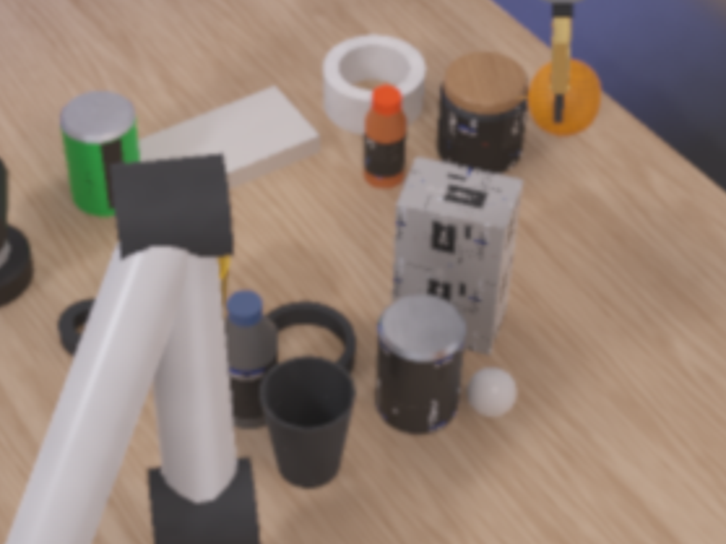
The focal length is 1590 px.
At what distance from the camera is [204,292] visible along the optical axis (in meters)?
1.093

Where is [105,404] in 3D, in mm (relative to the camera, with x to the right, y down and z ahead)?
(-174, 90, 1065)

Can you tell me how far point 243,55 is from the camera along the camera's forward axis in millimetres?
1753

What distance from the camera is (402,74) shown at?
1.704m

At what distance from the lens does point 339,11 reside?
1809 mm

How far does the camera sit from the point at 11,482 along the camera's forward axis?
1.354 meters

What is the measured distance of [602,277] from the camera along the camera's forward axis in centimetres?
153.4

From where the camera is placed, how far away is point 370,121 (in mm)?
1559

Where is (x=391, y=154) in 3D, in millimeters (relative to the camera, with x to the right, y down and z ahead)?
(28, -116, 1578)

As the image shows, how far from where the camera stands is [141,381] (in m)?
1.077

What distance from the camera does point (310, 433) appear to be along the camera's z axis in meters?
1.281
